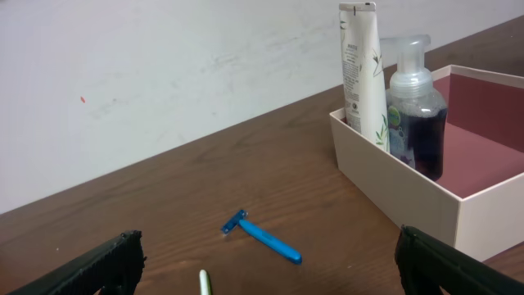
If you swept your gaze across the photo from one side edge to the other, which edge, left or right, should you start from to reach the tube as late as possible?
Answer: left
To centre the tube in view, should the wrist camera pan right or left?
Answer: right
